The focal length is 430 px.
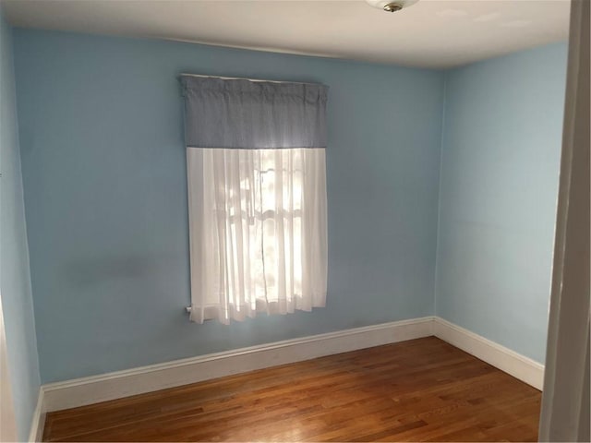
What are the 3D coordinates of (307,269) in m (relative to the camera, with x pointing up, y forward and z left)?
(-0.35, 3.09, -0.08)

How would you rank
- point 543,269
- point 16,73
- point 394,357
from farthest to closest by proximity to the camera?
point 394,357 → point 543,269 → point 16,73

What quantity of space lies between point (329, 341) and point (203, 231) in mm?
1372

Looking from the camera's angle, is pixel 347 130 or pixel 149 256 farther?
pixel 347 130

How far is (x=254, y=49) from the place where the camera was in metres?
2.86

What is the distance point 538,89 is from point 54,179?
308 centimetres

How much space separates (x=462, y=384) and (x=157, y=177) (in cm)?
249

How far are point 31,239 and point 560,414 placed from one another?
266 centimetres

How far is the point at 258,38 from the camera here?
102 inches

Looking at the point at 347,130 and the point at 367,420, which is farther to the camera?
the point at 347,130

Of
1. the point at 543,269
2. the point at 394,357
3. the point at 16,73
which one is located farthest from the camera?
the point at 394,357

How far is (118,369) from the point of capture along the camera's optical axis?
2.76 m

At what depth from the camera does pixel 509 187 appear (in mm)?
3041

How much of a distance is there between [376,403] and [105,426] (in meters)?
1.63

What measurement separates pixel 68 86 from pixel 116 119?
0.30m

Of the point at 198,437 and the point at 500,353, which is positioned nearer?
the point at 198,437

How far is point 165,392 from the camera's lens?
9.30ft

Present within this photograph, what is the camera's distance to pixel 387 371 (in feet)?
10.3

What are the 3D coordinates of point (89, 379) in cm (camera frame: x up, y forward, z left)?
(-100, 268, 130)

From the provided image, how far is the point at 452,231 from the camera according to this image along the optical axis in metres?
3.56

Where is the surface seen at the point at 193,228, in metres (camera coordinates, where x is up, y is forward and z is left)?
(-0.04, 2.77, 0.66)

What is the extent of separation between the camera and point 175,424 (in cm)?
249

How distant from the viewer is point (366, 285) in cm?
347
